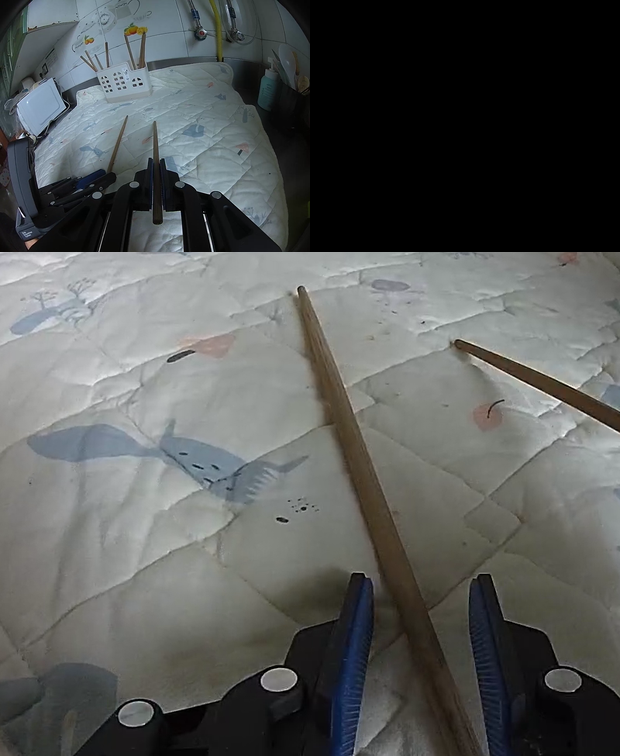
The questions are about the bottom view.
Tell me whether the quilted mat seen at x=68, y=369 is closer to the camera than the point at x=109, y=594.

no

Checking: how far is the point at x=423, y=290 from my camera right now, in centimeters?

approx. 27.1 cm

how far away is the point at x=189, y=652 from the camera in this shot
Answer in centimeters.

approx. 11.5 cm

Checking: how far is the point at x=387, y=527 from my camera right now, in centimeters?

approx. 14.2 cm

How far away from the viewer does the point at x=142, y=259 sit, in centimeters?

approx. 25.9 cm

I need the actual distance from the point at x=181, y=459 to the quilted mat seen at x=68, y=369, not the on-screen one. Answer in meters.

approx. 0.079 m

